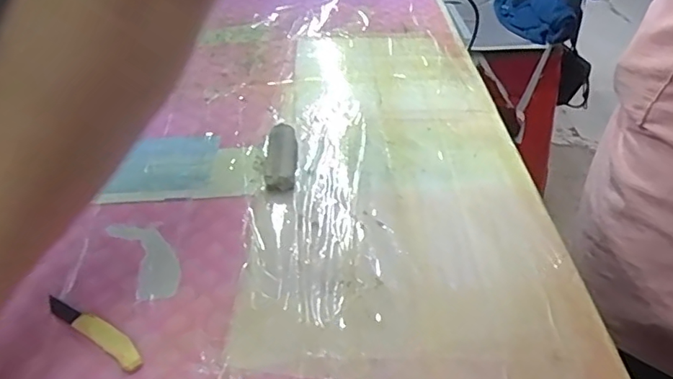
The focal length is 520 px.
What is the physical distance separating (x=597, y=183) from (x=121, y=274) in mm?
415

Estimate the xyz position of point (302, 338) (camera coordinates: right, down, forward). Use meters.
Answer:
(-0.018, 0.080, 0.279)

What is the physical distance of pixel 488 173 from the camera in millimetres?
388

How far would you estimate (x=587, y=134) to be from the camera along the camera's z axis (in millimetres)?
1689

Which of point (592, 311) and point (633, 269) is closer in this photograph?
point (592, 311)

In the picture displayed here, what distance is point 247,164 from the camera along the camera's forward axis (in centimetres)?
39.8

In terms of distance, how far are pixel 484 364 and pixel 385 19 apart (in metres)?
0.45

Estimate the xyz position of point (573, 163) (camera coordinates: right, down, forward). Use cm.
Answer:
(74.2, -8.2, 161.8)

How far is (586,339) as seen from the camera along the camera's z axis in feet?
0.89

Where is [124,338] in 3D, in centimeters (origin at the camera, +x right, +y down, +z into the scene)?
(-11.3, 7.9, 27.5)

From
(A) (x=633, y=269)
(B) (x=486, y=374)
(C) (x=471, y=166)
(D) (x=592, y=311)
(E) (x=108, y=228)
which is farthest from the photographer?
(A) (x=633, y=269)

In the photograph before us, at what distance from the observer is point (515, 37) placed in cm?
106.1

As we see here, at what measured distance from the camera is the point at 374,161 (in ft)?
1.29

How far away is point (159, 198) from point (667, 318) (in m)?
0.42

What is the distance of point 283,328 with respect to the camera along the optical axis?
284mm

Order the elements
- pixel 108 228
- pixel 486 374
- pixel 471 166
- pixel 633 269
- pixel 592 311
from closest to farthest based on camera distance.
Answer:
pixel 486 374, pixel 592 311, pixel 108 228, pixel 471 166, pixel 633 269

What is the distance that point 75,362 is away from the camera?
10.43 inches

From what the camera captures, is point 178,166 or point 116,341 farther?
point 178,166

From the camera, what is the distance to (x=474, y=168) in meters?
0.39

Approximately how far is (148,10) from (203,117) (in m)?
0.21

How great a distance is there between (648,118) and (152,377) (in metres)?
0.40

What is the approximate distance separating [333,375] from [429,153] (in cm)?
20.3

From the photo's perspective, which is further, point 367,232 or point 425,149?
point 425,149
